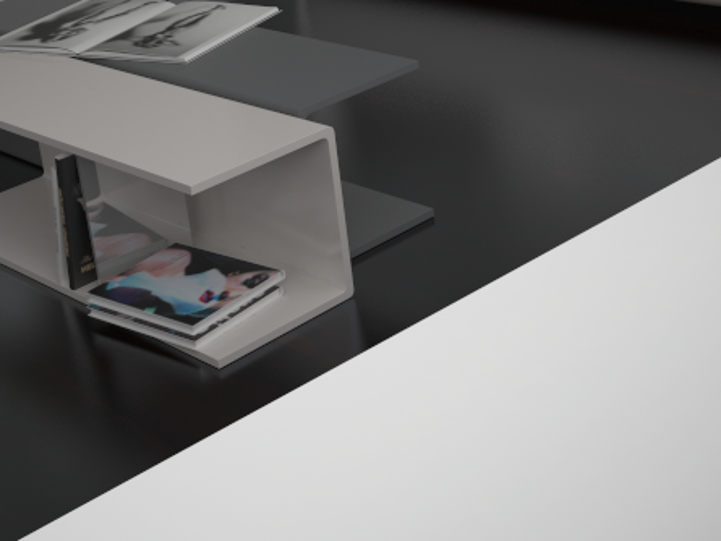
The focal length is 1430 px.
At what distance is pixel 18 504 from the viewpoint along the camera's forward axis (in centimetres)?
203

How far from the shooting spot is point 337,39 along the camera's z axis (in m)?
3.86

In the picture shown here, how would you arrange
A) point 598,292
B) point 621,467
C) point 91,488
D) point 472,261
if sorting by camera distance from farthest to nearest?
point 472,261, point 91,488, point 598,292, point 621,467

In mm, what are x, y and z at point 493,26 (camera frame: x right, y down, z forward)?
(361, -658, 3816)

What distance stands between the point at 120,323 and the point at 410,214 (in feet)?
1.97

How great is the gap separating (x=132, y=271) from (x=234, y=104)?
0.35 meters

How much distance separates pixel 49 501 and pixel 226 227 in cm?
77

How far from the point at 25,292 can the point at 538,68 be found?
143 centimetres

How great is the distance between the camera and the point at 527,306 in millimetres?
530

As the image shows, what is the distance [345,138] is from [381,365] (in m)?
2.69

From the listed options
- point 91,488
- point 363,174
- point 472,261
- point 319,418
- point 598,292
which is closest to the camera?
point 319,418

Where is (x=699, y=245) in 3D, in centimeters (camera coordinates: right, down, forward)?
(13, -1, 56)

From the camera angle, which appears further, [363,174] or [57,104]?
[363,174]

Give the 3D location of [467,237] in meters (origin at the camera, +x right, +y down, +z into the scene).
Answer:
(0.20, -0.06, 2.64)

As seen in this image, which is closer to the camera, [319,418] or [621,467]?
[621,467]

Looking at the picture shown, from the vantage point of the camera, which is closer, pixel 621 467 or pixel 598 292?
pixel 621 467

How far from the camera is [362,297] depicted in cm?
247

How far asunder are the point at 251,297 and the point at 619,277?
1.92 metres

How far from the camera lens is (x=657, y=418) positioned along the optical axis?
1.49ft

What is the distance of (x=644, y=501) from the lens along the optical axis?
420 mm

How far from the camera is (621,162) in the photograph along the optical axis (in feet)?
9.43

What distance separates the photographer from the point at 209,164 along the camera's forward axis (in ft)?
7.35

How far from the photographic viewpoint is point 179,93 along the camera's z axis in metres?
2.58
